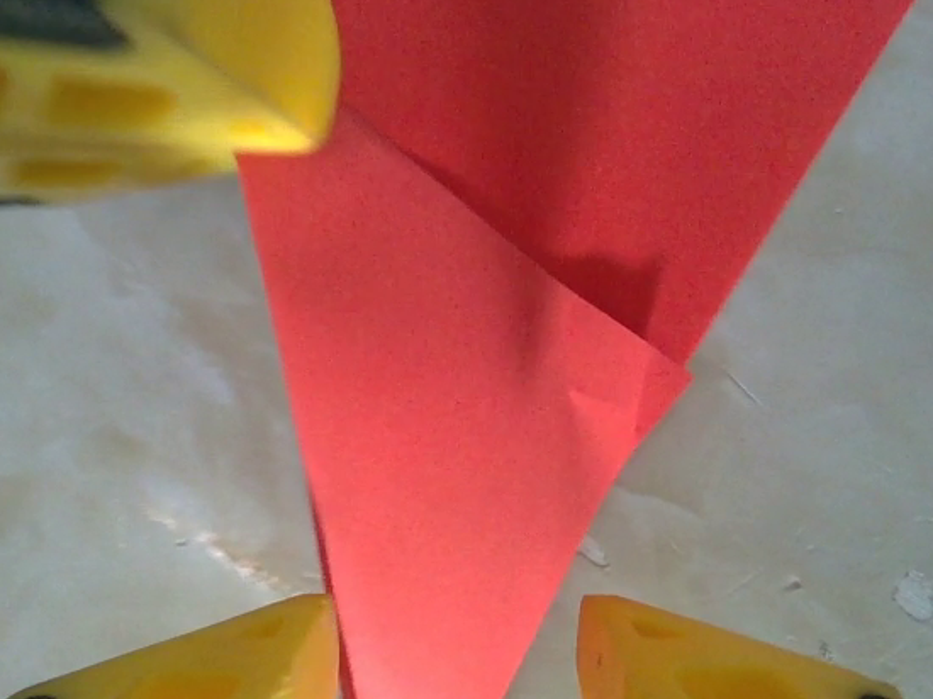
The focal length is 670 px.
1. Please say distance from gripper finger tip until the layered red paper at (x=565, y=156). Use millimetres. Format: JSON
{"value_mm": 85}
